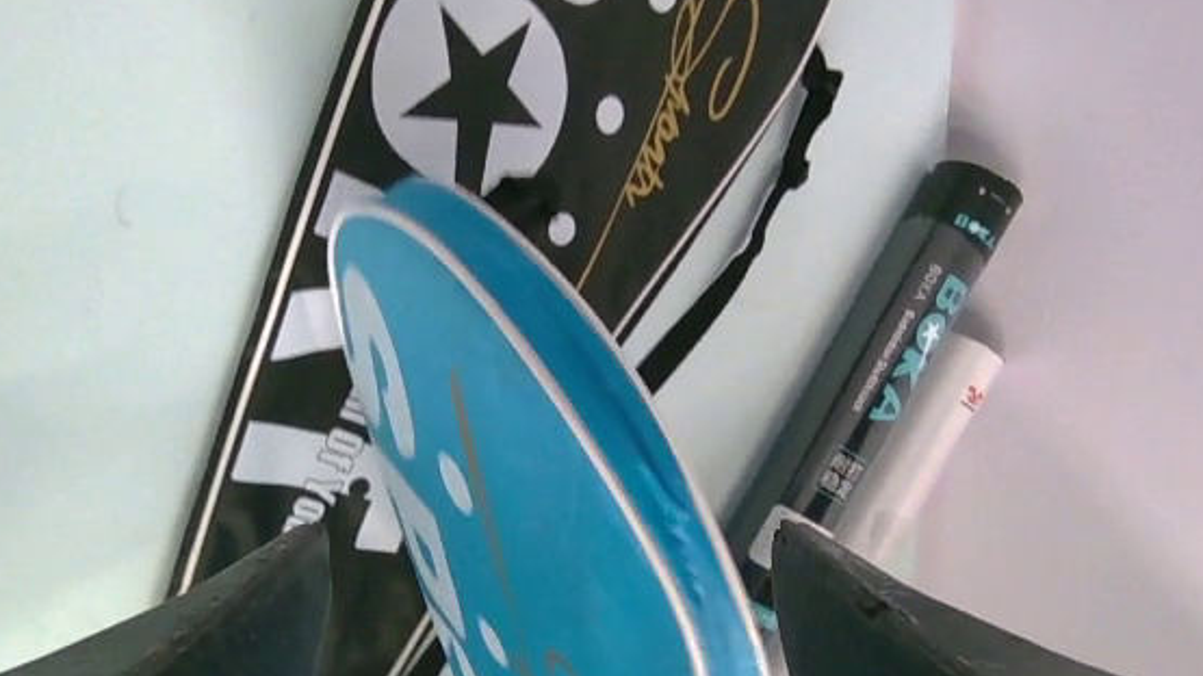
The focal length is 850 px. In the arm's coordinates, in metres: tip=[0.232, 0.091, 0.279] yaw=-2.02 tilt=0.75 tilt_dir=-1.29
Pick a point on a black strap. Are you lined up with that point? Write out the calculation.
Black strap: at (822, 81)
Spot straight below the gripper: (191, 282)
Gap right in the image ~ 0.364 m
Gap up in the image ~ 0.074 m
Image right, in the arm's axes = (cos(yaw), sin(yaw)) = (cos(-2.02), sin(-2.02)) = (-0.434, -0.901)
Image up, in the arm's axes = (-sin(yaw), cos(yaw)) = (0.901, -0.434)
Move = gap right * image right + gap up * image up = 0.364 * (-0.434, -0.901) + 0.074 * (0.901, -0.434) = (-0.091, -0.360) m
New position = tip + move = (0.232, 0.091) + (-0.091, -0.360) = (0.141, -0.269) m
Length of the move = sqrt((-0.091)**2 + (-0.360)**2) = 0.371 m
Lined up (within 0.02 m)? 0.371 >= 0.02, so no
